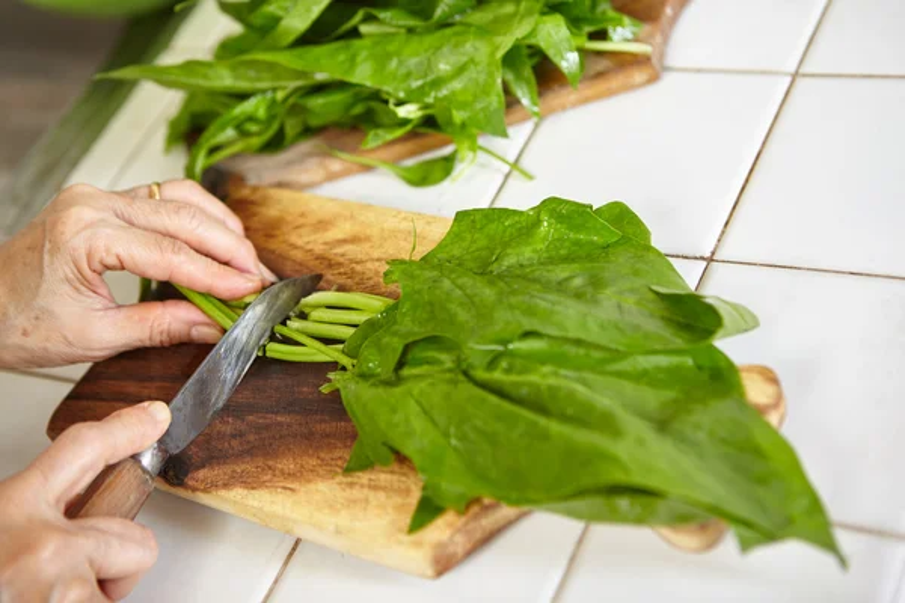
[INFO] the knife at pixel 193,404 observed depth (cm): 64.7
[INFO] the wooden cutting board at pixel 314,428 observed depth (cm): 65.2
